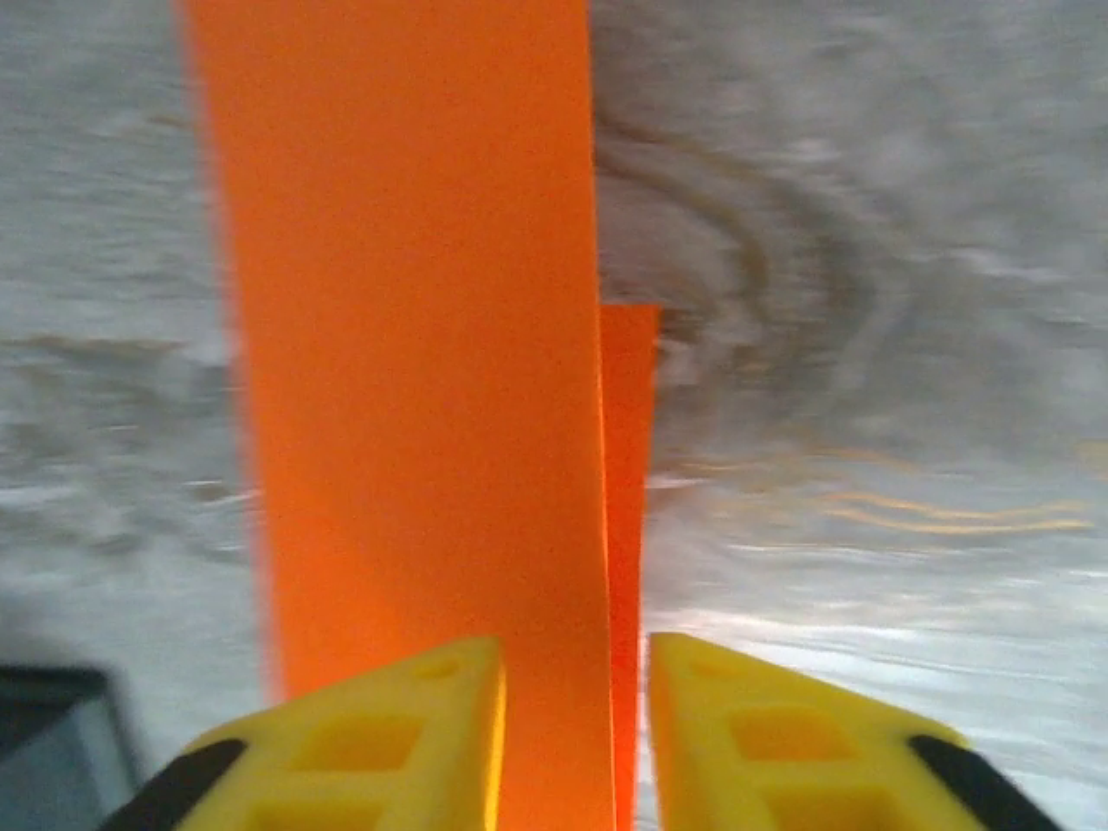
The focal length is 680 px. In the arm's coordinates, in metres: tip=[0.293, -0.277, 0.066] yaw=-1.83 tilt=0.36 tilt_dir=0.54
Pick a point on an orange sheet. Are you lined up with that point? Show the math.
Orange sheet: at (629, 328)
Spot straight below the gripper: (633, 546)
Offset right in the image ≈ -0.001 m
Offset up in the image ≈ 0.044 m
Image right, in the arm's axes = (cos(yaw), sin(yaw)) = (cos(-1.83), sin(-1.83)) = (-0.256, -0.967)
Image up, in the arm's axes = (-sin(yaw), cos(yaw)) = (0.967, -0.256)
Move = offset right × image right + offset up × image up = -0.001 × (-0.256, -0.967) + 0.044 × (0.967, -0.256) = (0.043, -0.010) m
Goal = tip + move = (0.293, -0.277) + (0.043, -0.010) = (0.336, -0.287) m
Distance to move = √(0.043² + (-0.010)²) = 0.044 m
Lined up (within 0.02 m)? 0.044 ≥ 0.02, so no
